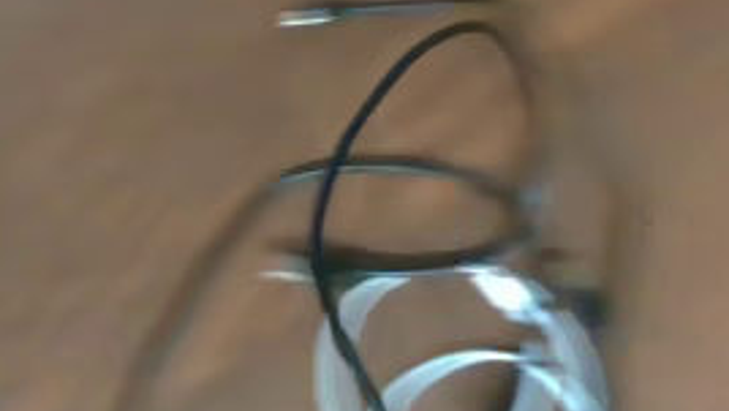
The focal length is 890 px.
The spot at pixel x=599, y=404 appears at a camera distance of 37 cm.
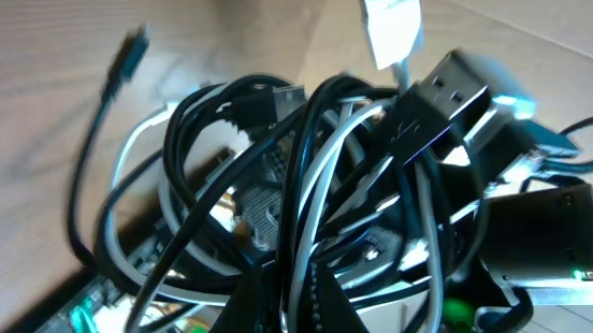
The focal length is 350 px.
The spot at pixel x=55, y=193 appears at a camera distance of 27 cm.
